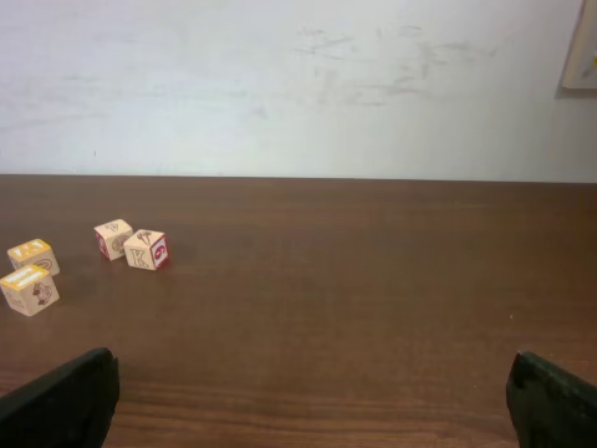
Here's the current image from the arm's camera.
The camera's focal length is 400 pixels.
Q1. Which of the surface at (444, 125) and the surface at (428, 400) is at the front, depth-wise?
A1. the surface at (428, 400)

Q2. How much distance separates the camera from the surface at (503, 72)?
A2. approx. 0.538 metres

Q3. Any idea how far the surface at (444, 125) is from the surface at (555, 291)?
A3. approx. 0.289 metres

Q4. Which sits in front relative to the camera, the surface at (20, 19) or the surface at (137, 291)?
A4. the surface at (137, 291)

